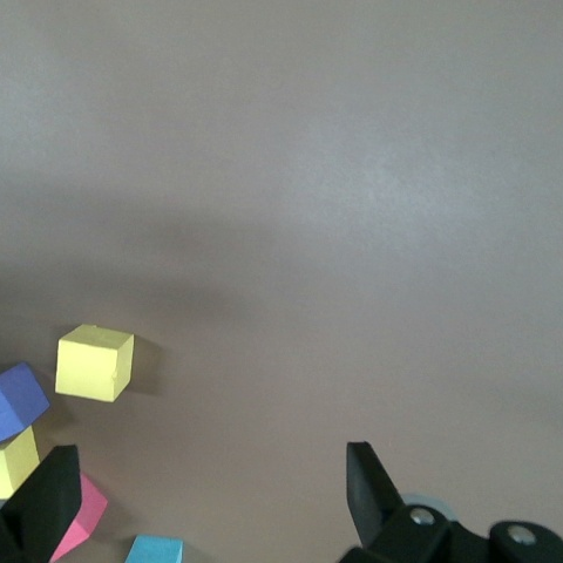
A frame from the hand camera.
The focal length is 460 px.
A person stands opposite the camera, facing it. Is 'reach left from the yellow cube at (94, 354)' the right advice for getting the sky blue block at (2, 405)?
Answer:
No
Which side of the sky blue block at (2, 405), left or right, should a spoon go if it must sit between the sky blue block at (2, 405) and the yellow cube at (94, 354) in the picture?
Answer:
Right
